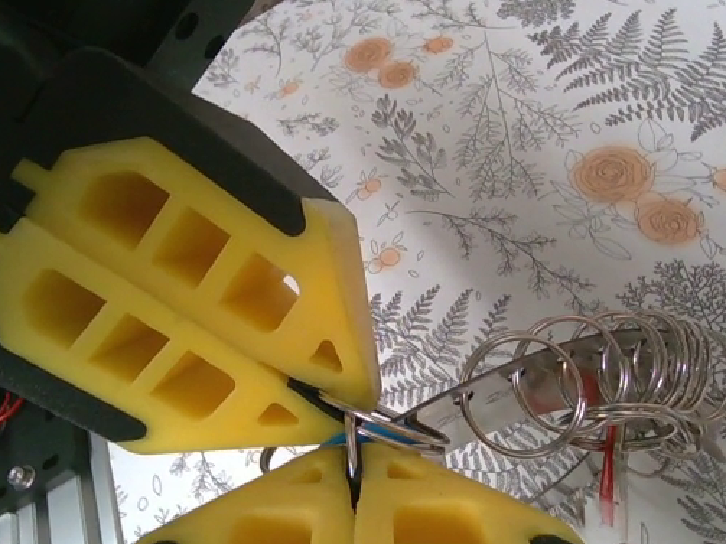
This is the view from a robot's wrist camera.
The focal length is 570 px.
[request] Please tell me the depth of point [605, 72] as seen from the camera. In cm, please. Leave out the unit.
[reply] 35.0
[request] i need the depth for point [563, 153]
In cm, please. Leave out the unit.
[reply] 32.7
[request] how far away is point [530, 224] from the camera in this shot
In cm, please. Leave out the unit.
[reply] 30.9
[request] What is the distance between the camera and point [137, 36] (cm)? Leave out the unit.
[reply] 11.0
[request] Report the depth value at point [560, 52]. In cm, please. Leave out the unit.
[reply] 37.1
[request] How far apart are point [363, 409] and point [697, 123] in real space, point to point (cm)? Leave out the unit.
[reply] 30.0
